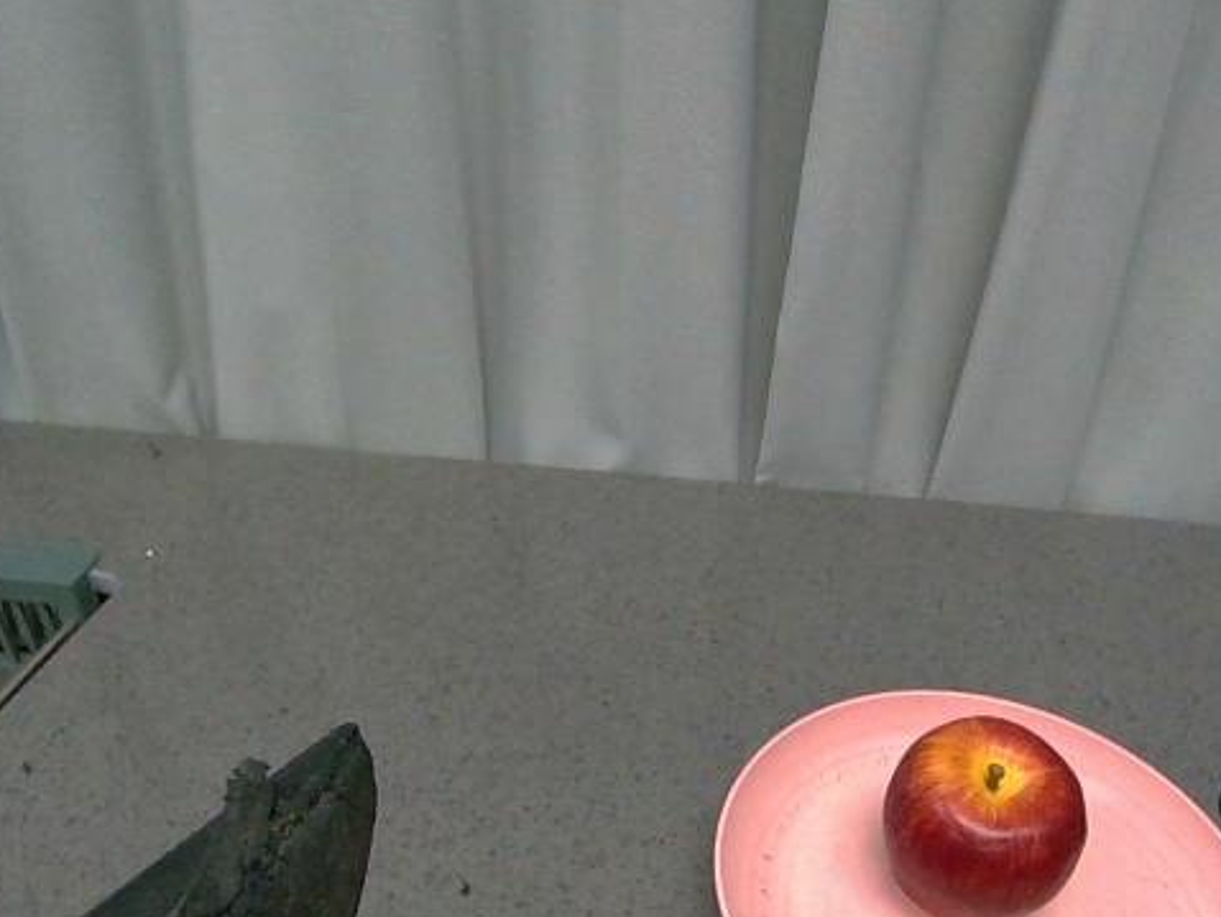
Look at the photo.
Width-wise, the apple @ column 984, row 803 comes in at 0.08 meters.
